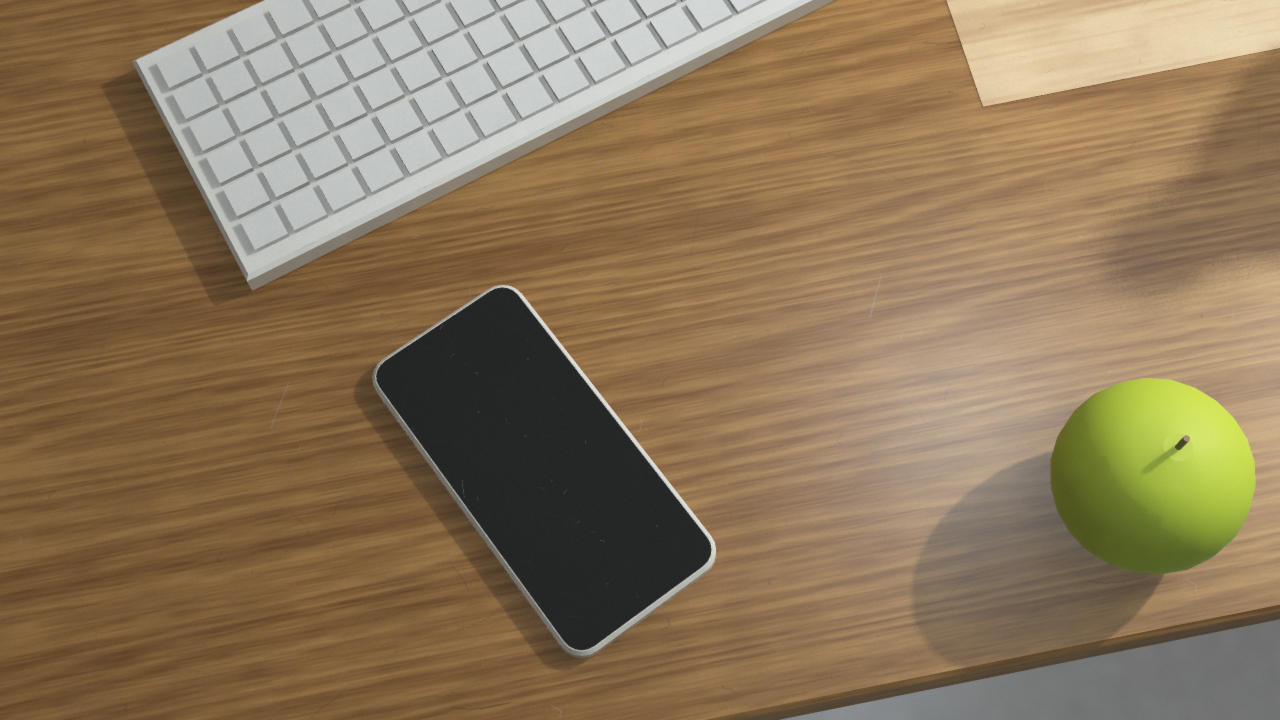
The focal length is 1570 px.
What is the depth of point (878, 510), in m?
0.661
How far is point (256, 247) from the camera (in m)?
0.691
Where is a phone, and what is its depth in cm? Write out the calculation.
Pixel: (544, 470)
Edges: (440, 321), (651, 613)
Apparent size = sqrt((651 - 440)**2 + (613 - 321)**2) = 360 px
True size ~ 15.8 cm
Depth = focal length * true size / apparent size = 1570 * 15.8 / 360 = 68.9 cm
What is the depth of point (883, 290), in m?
0.698
